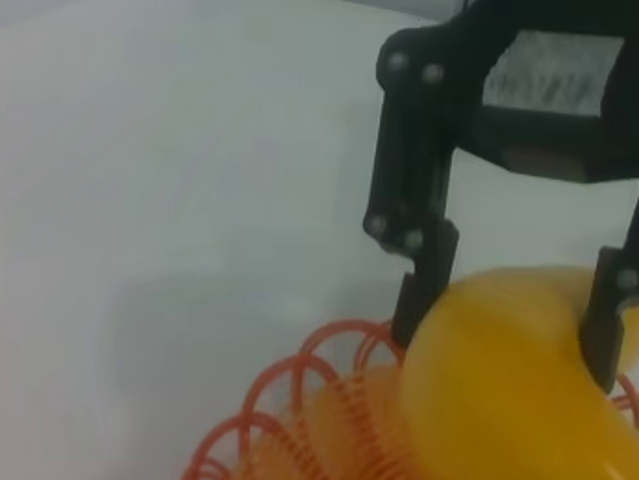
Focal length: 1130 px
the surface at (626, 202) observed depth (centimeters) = 63.6
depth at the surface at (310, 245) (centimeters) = 54.0
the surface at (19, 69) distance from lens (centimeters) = 71.4
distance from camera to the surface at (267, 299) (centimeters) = 48.9
